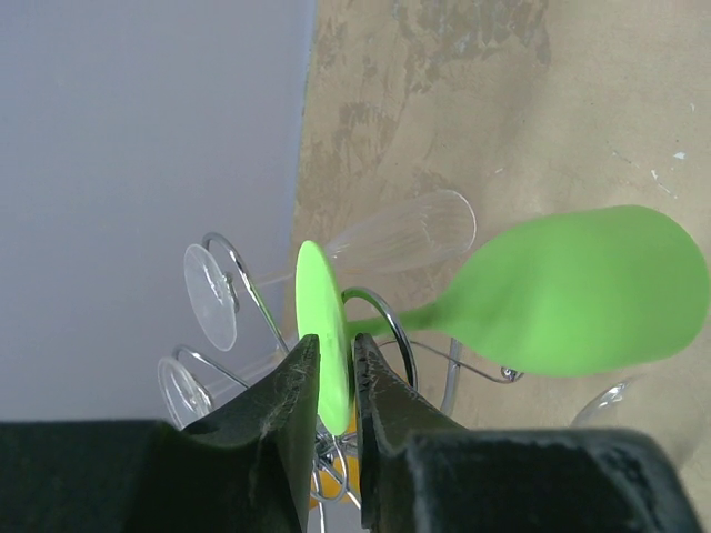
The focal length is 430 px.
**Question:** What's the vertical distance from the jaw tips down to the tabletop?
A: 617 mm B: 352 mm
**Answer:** B

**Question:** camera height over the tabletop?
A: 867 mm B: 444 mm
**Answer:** B

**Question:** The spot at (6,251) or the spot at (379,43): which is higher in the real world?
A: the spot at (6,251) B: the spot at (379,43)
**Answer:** A

